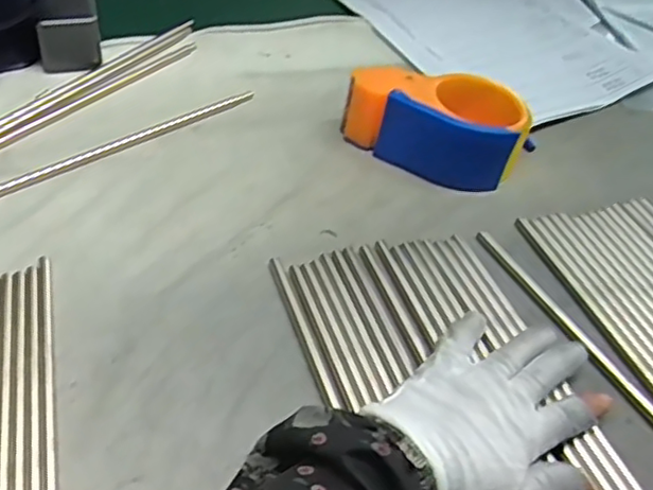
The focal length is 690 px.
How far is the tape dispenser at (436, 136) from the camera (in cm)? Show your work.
Edges: (345, 105), (529, 141)
Real size: about 15.0 cm
Size in pixels = sqrt((529 - 345)^2 + (141 - 105)^2) = 187 px
Distance = focal length * real size / size in pixels = 690 * 15.0 / 187 = 55.3 cm
